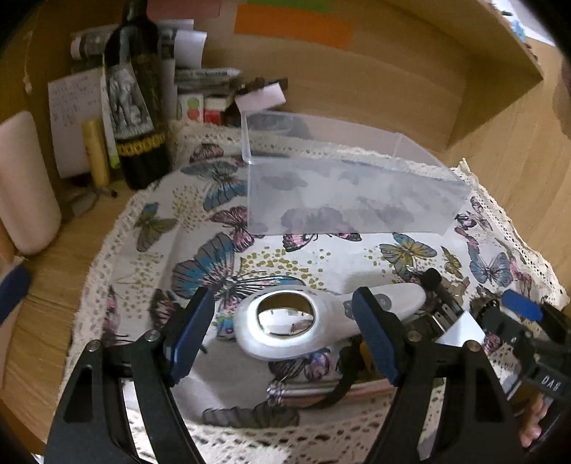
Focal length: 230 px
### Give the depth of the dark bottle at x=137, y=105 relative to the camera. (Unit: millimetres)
Approximately 169 mm.

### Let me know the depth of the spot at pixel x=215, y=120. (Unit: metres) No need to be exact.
Maybe 0.27 m.

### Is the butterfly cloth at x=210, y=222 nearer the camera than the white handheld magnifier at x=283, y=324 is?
no

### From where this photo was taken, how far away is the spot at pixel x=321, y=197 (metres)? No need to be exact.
Roughly 0.18 m from the viewpoint.

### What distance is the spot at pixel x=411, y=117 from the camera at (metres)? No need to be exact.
Estimated at 0.39 m.

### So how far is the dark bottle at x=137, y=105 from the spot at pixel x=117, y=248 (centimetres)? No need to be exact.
Straight line: 15 cm.

